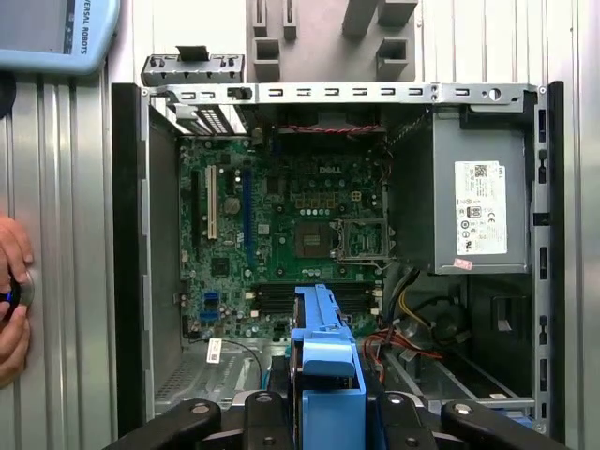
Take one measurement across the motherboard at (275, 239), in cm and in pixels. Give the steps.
Actual size ≈ 24.5 cm
Endpoints: (181, 239), (389, 239)
Size in the image = 389 − 181 = 208 px
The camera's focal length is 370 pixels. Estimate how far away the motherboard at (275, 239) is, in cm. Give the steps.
Distance from the camera = focal length × actual size / size in the image = 370 × 24.5 / 208 = 43.6 cm
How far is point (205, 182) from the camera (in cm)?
44.0
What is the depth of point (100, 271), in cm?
46.2
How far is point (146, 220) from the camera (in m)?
0.292
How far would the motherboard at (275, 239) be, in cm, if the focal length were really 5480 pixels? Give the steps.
Distance from the camera = focal length × actual size / size in the image = 5480 × 24.5 / 208 = 645.5 cm
